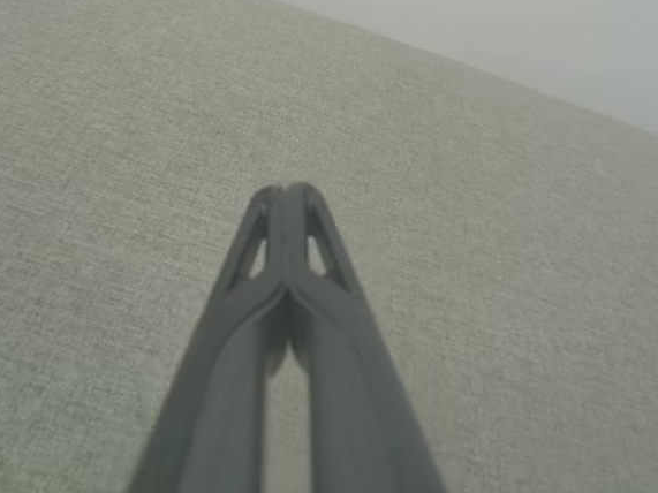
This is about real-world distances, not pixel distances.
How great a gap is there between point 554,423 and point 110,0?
352 mm

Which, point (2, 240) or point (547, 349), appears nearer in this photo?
point (2, 240)

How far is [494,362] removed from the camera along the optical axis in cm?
24.2

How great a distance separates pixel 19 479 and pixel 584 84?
2.212ft

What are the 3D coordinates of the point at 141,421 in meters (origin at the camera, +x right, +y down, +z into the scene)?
(-0.059, 0.055, 0.186)

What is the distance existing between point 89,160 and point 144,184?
0.027m

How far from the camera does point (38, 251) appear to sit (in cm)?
20.9

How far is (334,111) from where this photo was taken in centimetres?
33.2

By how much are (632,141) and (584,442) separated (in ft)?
1.007

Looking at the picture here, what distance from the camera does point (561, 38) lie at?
0.617m

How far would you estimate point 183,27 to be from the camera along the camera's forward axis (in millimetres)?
354

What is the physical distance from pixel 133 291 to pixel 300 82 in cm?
18.8

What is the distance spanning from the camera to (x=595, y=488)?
0.729 ft

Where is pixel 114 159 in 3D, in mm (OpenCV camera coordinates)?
(-97, -39, 250)

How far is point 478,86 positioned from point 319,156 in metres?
0.198

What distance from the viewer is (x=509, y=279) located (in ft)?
0.907

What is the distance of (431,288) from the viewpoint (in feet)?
0.844

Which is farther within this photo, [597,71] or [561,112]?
[597,71]

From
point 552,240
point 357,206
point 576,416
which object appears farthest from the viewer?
point 552,240

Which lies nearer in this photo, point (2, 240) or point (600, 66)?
point (2, 240)

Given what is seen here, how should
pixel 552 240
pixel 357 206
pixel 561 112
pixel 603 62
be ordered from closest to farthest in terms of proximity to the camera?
pixel 357 206, pixel 552 240, pixel 561 112, pixel 603 62

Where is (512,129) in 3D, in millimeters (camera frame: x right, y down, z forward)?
(128, -81, 388)

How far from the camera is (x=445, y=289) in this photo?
260 millimetres
